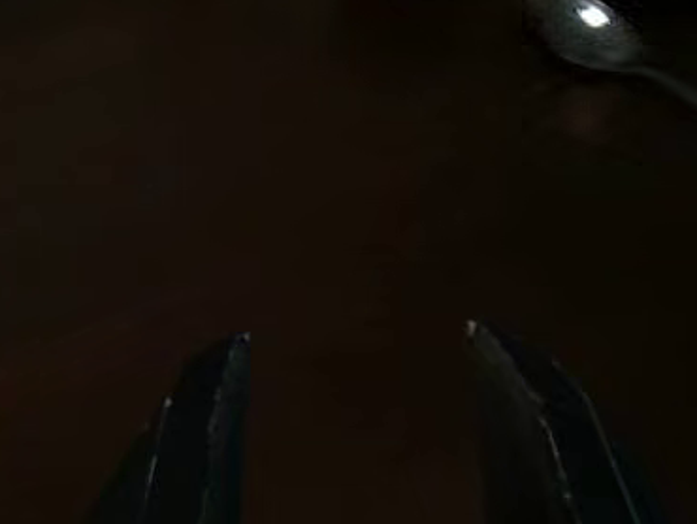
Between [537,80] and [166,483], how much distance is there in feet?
1.089

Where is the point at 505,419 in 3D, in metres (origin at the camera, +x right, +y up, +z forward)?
(0.018, -0.018, 0.090)

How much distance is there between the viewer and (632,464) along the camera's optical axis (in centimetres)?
7.7

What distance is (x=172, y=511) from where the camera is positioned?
0.232 feet

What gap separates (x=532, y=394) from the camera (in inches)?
3.30

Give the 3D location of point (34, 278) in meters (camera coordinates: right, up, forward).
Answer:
(-0.119, -0.006, 0.285)

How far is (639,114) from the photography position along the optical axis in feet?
1.137

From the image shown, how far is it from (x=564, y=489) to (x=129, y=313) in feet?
0.711

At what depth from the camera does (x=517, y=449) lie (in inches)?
3.36

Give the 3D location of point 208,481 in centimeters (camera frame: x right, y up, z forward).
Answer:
(-1.4, -2.1, 7.4)

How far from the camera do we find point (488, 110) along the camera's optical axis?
13.90 inches

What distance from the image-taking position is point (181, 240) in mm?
297

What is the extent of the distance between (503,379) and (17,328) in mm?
221

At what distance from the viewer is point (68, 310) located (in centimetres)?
27.3

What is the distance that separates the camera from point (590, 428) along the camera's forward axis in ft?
0.259
